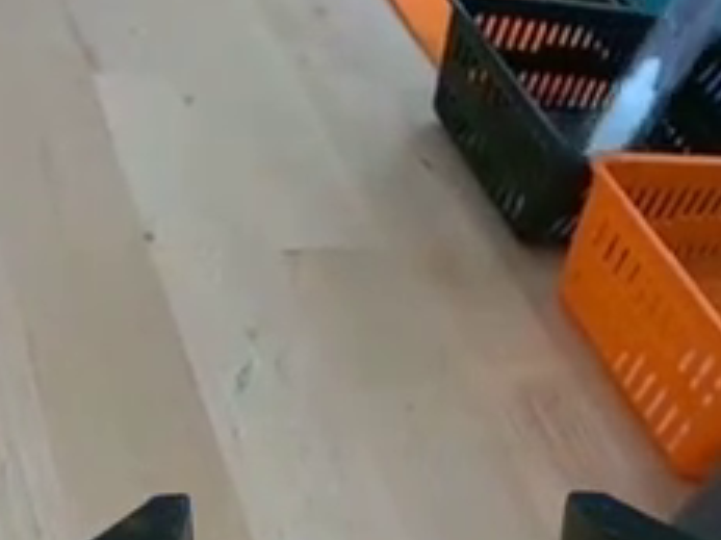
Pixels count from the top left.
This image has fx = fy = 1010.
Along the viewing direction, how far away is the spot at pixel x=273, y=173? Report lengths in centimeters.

38.4 centimeters.

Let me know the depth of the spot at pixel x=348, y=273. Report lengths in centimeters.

35.8 centimeters.

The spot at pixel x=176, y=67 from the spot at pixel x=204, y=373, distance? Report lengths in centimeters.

16.2 centimeters.

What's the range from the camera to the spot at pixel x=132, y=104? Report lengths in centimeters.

38.2 centimeters.

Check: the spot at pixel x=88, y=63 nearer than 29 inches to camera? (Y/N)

Y.

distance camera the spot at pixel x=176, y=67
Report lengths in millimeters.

412 millimeters.

